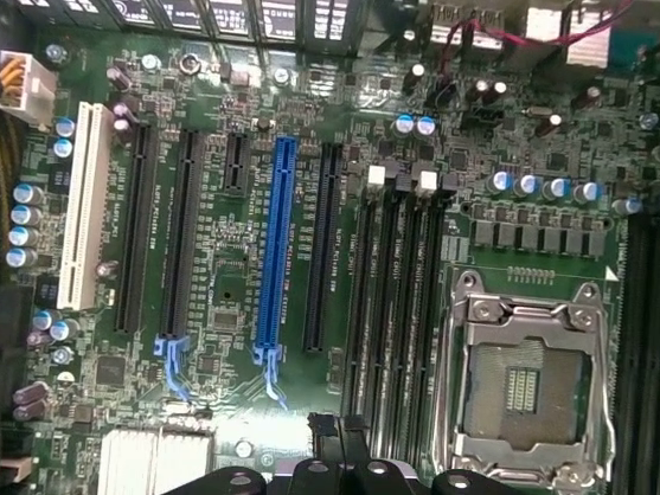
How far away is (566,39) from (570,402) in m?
0.155

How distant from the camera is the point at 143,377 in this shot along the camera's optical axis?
0.654 feet

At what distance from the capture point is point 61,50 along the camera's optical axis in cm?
20.1

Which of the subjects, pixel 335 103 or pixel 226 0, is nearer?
pixel 226 0

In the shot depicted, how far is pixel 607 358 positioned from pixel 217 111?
0.684ft

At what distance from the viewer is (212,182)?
0.673 ft

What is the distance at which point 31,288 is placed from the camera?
193 mm

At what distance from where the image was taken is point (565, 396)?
0.211 meters

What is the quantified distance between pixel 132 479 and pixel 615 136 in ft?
0.870

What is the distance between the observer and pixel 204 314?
20.3 centimetres

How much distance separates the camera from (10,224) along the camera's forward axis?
19.7 centimetres

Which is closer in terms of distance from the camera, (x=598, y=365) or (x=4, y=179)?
(x=4, y=179)

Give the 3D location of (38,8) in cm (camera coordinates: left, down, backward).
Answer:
(12.3, -10.1, -19.2)

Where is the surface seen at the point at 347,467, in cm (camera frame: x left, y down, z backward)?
(-0.4, 5.0, -10.6)

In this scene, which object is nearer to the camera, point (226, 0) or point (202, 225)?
point (226, 0)

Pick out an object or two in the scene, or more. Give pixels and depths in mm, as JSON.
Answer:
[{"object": "CPU socket", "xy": [525, 385], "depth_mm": 210}]

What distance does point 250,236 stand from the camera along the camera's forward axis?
205 millimetres

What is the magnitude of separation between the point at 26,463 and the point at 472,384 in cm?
19.6
